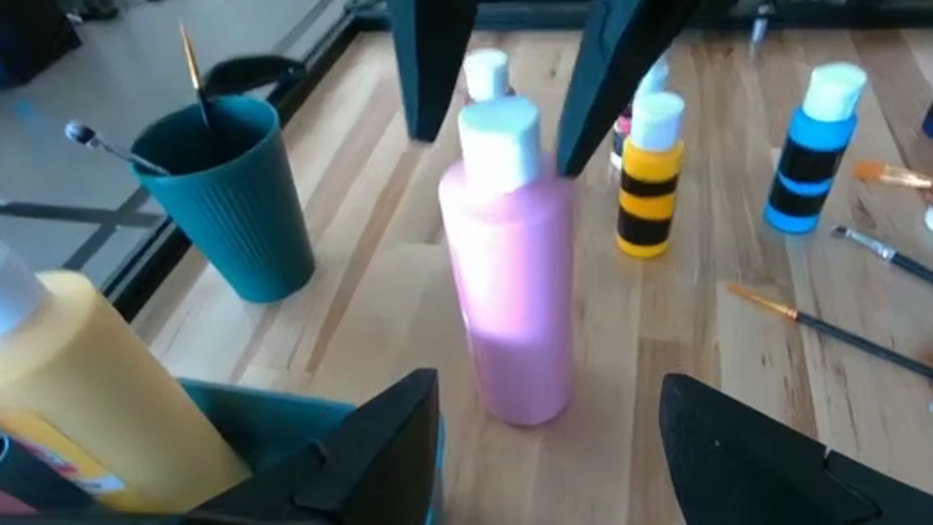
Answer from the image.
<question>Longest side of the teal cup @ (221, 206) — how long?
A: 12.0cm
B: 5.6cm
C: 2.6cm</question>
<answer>A</answer>
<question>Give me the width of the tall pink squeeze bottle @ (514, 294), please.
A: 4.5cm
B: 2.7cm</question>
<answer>A</answer>
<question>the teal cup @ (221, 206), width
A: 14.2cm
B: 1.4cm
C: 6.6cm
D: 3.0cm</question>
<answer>C</answer>
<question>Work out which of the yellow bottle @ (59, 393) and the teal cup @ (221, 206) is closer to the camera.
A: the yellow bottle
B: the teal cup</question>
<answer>A</answer>
